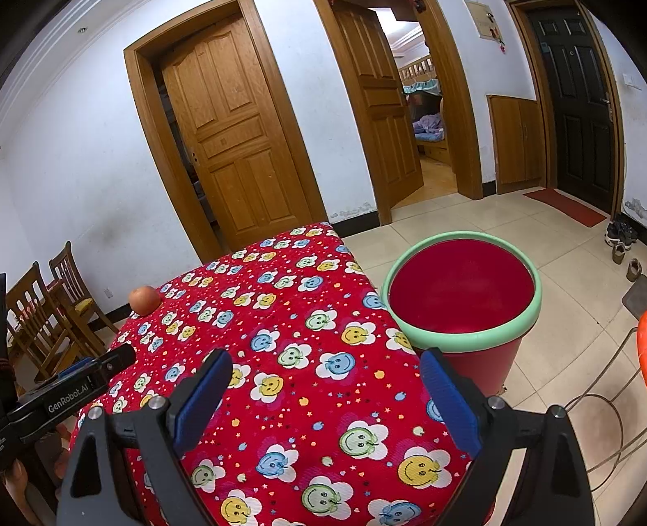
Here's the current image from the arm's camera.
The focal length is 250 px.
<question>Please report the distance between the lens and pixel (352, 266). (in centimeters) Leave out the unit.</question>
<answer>38.0</answer>
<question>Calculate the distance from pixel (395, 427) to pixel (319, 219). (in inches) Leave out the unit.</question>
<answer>64.0</answer>
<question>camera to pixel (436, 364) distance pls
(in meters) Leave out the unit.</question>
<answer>0.091</answer>
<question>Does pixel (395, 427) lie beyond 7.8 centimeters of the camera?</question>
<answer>Yes.</answer>
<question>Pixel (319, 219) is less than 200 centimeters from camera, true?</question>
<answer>Yes.</answer>
